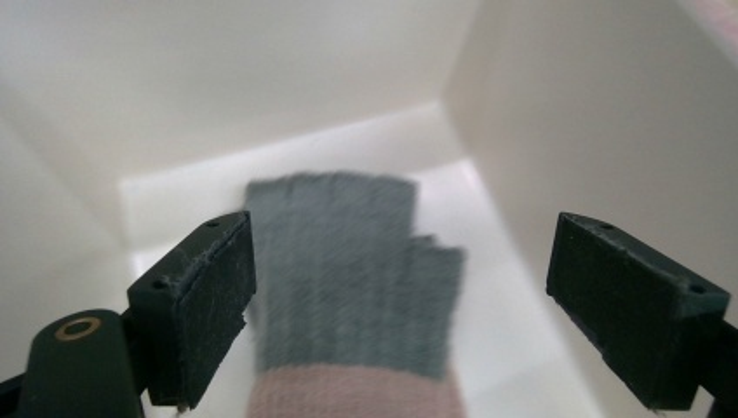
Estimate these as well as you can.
> What's the distance between the grey glove at [348, 279] and the surface at [387, 183] (mm)? Digits only.
63
> What's the distance between the surface at [56, 60] and the surface at [437, 60] (mm)? Digits only.
191
> What's the distance between the surface at [420, 220] and the surface at [469, 103] (mm)? Digits only.
79
> What's the distance between the surface at [162, 119] and the surface at [303, 51] (mm)? Digits only.
84
> What's the camera's distance to the grey glove at [348, 279] (mm)? Digits only.
212
> Less than 440 mm between the lens and the surface at [469, 103]? Reply YES or NO.
YES
> Which has the larger depth value, the surface at [56, 60] or the surface at [437, 60]?
surface at [437, 60]
> For this image, determine the depth of the surface at [162, 119]. [mm] Digits only.
202
